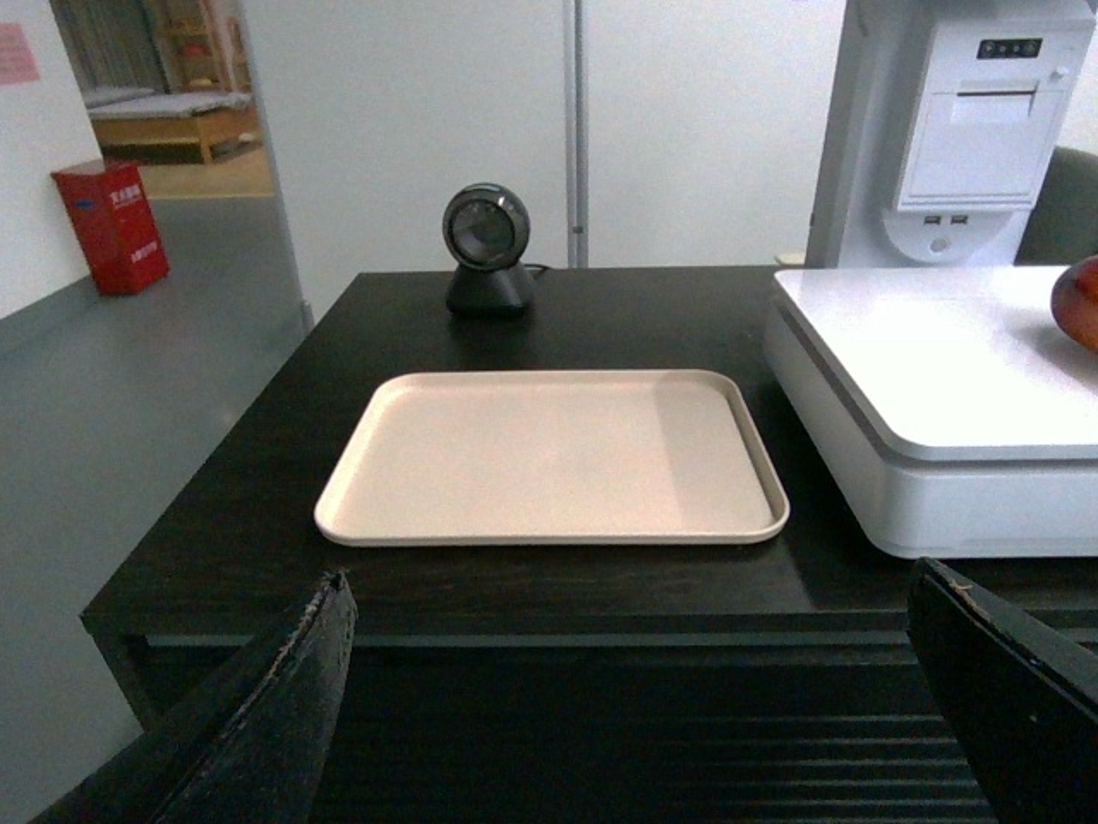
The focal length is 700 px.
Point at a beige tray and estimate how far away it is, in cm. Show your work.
Pixel: (455, 455)
Opposite edges: (340, 459), (767, 456)
Size in pixels = √((767 − 340)² + (459 − 456)²) = 427 px
Real size ≈ 30.1 cm
Depth = focal length × real size ÷ size in pixels = 700 × 30.1 ÷ 427 = 49.3 cm
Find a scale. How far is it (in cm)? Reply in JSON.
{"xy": [917, 450], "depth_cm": 35.6}
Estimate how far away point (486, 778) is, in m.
0.43
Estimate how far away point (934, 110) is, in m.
0.56
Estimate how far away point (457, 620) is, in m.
0.38
